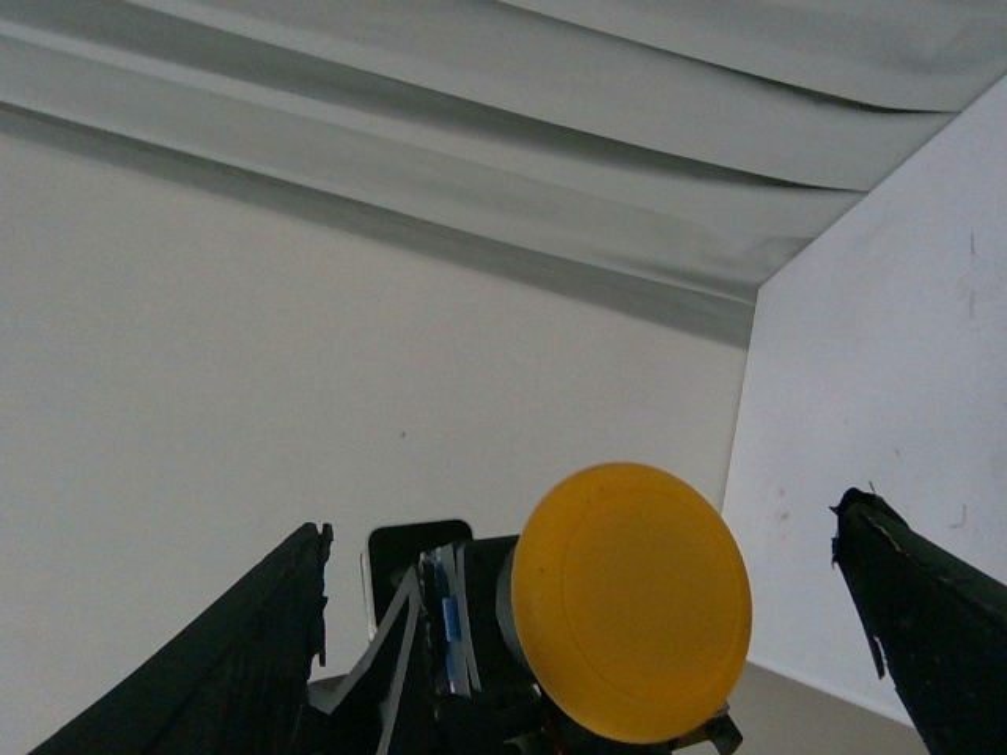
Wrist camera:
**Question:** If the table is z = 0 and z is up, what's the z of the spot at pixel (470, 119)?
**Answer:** Its height is 42.9cm.

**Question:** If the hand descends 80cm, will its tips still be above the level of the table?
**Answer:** No.

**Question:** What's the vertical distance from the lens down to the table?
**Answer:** It's 34.4cm up.

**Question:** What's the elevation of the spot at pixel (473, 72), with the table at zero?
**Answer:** It's 42.7cm up.

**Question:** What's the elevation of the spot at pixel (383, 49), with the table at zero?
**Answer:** It's 51.1cm up.

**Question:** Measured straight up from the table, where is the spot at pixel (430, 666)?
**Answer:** Its height is 34.1cm.

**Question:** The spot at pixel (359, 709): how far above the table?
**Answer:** It's 35.6cm up.

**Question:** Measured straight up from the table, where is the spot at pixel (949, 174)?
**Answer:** Its height is 0.0cm.

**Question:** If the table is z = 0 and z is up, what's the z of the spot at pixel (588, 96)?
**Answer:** Its height is 32.1cm.

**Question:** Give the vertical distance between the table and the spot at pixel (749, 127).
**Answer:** It's 16.7cm up.

